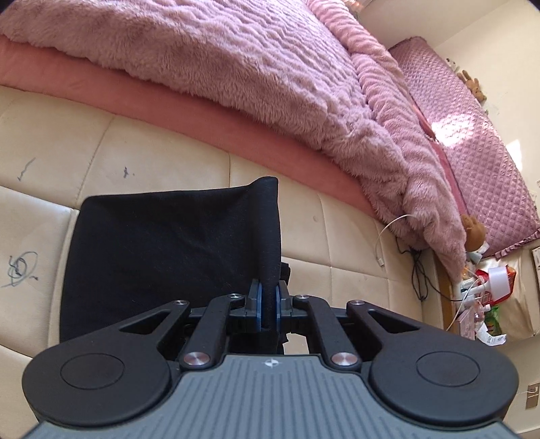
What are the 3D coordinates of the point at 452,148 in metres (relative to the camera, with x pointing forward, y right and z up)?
(1.212, 1.129, 0.473)

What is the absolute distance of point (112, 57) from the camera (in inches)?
10.20

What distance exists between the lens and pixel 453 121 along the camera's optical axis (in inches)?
48.04

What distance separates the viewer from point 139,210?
0.249 metres

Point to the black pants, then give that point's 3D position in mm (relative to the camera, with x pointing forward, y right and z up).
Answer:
(162, 243), at (245, -114, -20)

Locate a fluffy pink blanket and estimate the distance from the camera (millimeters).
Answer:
[236,67], 344 millimeters

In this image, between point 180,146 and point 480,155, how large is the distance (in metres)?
1.577

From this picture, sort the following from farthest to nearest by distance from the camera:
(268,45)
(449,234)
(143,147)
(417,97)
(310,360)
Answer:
(417,97) > (449,234) > (268,45) > (143,147) > (310,360)

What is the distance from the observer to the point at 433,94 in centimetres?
135.6

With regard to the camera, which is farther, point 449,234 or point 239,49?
point 449,234

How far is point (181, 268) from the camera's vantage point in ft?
0.788

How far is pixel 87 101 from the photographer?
26.5 centimetres

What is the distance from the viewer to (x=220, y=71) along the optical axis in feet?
1.122

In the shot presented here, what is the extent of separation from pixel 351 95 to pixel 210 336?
83.5 centimetres

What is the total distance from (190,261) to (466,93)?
1.960 metres

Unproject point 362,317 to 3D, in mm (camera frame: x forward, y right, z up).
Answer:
(81, 33, -33)

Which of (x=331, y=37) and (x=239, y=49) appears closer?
(x=239, y=49)

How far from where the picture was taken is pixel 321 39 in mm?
861

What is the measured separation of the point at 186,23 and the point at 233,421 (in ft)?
1.512
